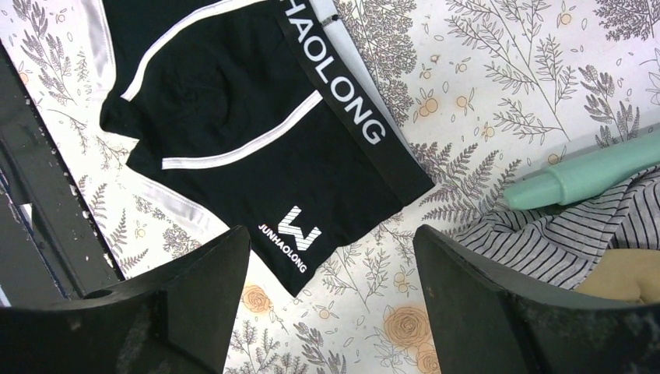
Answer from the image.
- To put the tan garment located at 624,278 where the underwear located at 271,152 is, should it go right or left in the photo?
- Left.
- For reaching the underwear located at 271,152, does the tan garment located at 624,278 go up or down in the picture?
- Up.
- In the camera image, is the underwear located at 271,152 up or down from the grey striped cloth located at 551,245?
- Up.
- which way does the grey striped cloth located at 551,245 need to move to get to the underwear located at 271,152? left or right?
- Left.
